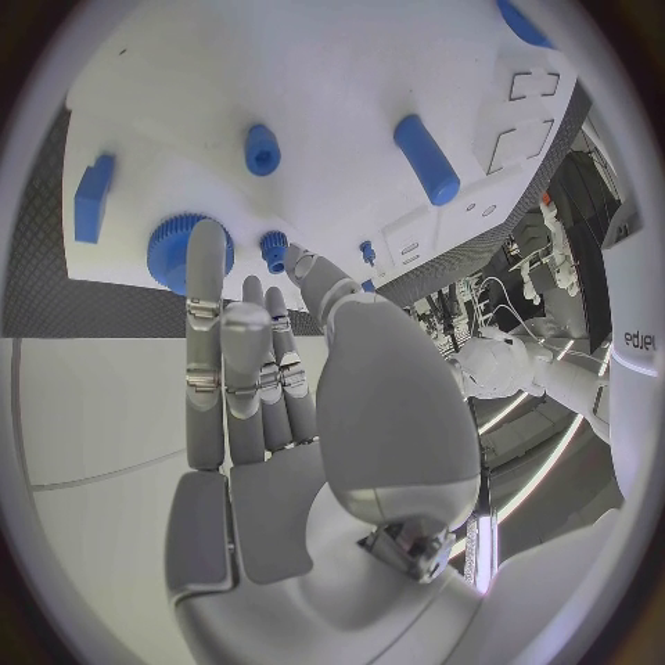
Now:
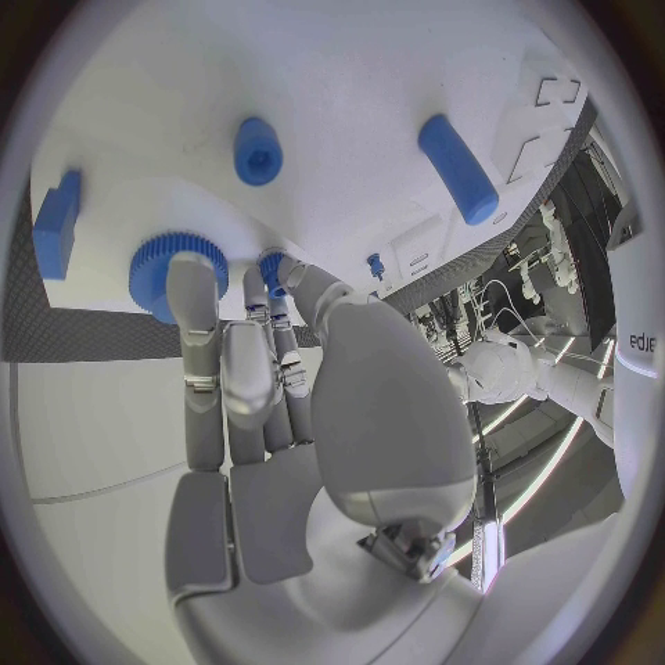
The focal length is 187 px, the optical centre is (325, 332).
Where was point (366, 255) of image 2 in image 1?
[358, 242]
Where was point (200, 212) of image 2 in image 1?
[213, 197]
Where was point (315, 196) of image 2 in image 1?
[309, 185]
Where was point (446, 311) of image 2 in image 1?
[444, 306]
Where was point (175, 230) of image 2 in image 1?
[190, 212]
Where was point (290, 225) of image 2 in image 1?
[288, 210]
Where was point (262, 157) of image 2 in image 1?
[265, 155]
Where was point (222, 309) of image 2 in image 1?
[226, 287]
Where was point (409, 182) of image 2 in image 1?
[391, 173]
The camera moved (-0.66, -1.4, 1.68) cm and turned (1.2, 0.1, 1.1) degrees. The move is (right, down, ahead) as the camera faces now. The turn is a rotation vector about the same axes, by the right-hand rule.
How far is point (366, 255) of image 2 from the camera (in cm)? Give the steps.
Same point in image 1: (358, 242)
Lens distortion: too large to triangulate
Estimated depth ≈ 17.4 cm
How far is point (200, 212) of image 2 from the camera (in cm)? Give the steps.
Same point in image 1: (213, 197)
Lens distortion: too large to triangulate
Estimated depth ≈ 7.1 cm
